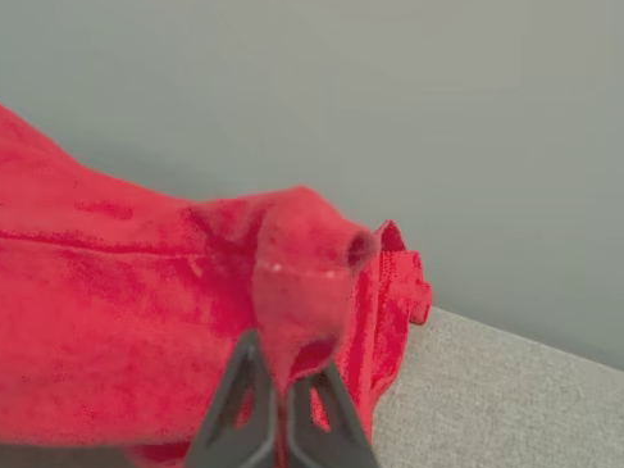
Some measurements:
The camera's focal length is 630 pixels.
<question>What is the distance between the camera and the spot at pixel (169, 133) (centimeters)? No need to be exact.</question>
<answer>53 cm</answer>
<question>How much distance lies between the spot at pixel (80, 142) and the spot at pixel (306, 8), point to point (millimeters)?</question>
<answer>271 mm</answer>
